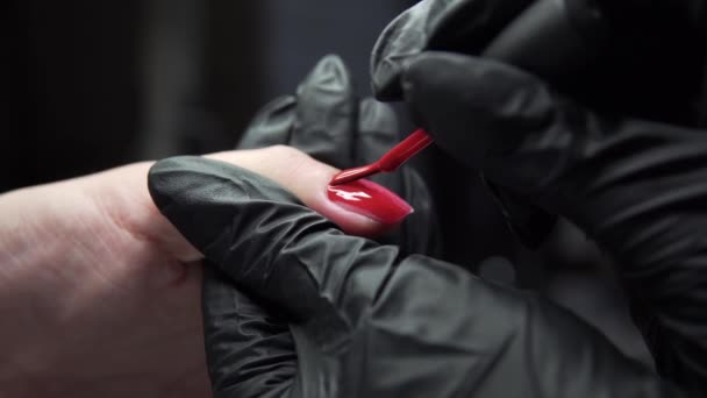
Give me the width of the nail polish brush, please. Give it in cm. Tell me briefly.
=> I'd estimate 0.3cm.
